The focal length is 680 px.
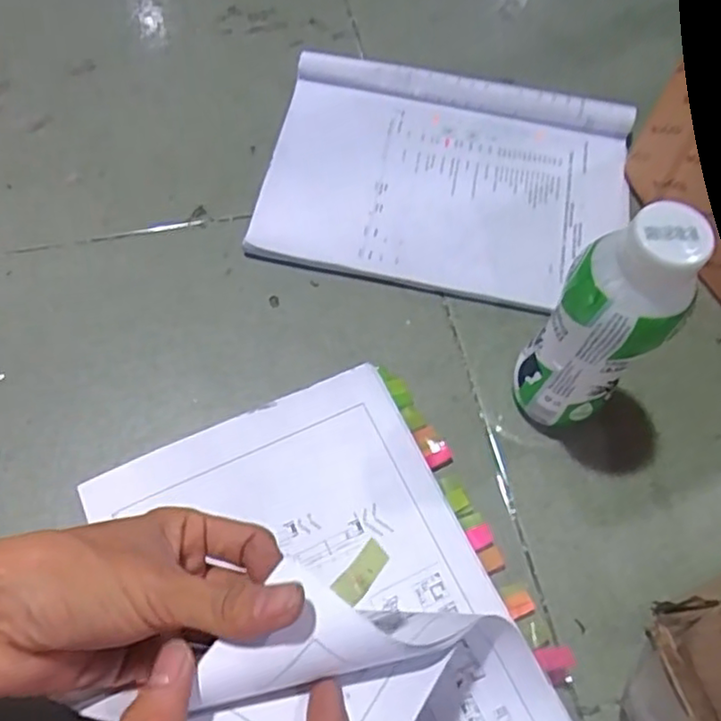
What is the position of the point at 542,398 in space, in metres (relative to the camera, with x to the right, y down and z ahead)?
(0.120, 0.025, 0.447)

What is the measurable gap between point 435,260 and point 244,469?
0.222 m

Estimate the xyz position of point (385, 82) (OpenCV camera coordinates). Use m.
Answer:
(0.022, -0.241, 0.587)

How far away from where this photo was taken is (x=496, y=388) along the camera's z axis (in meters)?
0.494

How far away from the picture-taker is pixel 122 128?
1.901 ft

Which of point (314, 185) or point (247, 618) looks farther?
point (314, 185)

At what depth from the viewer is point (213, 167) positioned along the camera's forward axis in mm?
565

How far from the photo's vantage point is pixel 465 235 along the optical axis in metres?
0.544

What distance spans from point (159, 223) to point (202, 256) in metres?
0.048

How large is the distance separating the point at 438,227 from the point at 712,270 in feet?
0.681

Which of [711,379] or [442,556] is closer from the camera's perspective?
[442,556]

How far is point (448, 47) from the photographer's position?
2.118 feet

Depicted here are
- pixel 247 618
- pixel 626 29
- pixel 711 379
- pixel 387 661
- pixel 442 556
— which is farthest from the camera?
pixel 626 29

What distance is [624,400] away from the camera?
1.611 ft

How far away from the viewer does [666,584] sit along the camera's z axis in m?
0.433

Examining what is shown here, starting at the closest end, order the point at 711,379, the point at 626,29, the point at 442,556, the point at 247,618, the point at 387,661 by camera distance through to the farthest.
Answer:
the point at 247,618 → the point at 387,661 → the point at 442,556 → the point at 711,379 → the point at 626,29

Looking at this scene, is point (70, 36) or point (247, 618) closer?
point (247, 618)

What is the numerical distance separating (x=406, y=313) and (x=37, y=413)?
27.4 cm

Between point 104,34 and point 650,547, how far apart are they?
619 millimetres

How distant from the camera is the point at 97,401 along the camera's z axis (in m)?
0.481

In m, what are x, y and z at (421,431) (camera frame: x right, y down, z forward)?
(0.043, 0.049, 0.472)

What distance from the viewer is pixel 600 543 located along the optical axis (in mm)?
445

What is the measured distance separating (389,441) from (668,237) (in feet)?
0.719
